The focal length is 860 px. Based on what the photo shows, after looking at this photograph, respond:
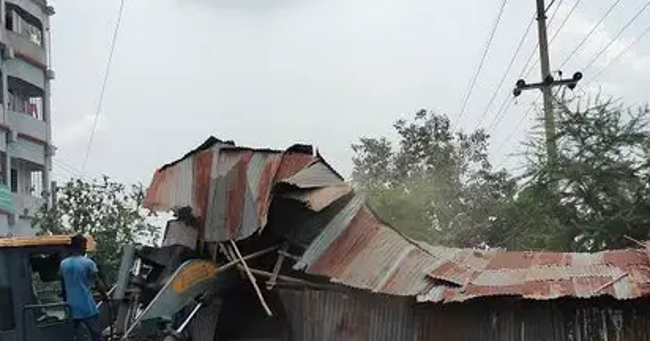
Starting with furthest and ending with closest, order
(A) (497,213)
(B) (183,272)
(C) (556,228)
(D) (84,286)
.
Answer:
(A) (497,213) → (C) (556,228) → (B) (183,272) → (D) (84,286)

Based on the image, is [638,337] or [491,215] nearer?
[638,337]

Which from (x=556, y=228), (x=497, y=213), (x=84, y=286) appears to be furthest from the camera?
(x=497, y=213)

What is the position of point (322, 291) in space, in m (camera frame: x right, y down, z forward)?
(-0.03, 1.54, 10.89)

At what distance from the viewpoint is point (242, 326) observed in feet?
39.9

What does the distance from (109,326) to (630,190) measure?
583 inches

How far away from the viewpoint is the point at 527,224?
21.5m

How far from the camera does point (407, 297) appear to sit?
404 inches

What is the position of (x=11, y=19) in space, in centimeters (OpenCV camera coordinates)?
(-1434, -687, 3989)

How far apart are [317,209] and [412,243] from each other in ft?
4.71

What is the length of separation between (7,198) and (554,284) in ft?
100

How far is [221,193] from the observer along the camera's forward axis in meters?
11.3

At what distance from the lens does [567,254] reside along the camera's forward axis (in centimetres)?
1164

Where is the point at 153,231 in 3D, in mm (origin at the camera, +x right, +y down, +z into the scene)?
(-3865, 1378, 19400)

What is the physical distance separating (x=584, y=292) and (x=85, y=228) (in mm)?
16578

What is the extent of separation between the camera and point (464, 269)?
10.9m

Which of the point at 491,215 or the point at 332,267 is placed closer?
the point at 332,267

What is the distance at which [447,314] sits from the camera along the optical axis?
10350mm

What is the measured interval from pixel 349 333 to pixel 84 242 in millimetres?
3641

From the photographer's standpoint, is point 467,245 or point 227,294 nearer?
point 227,294

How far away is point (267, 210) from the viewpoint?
11.0 m

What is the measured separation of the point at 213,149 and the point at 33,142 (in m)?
30.8

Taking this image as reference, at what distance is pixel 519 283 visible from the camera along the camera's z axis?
10129 millimetres
